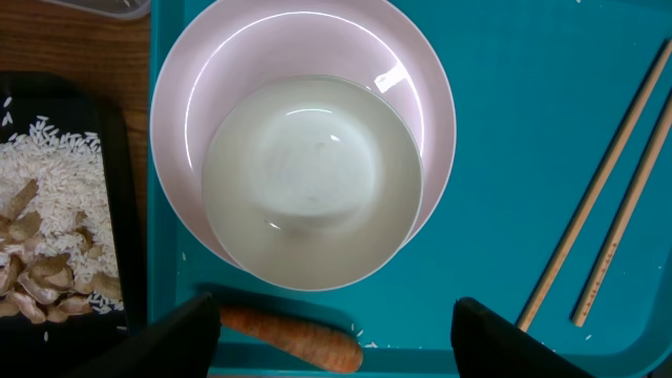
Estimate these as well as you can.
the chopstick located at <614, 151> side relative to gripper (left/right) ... right
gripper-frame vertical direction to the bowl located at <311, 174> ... down
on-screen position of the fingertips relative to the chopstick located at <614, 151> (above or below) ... below
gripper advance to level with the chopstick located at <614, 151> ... 17.1 centimeters
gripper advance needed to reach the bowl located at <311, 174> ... 14.3 centimeters
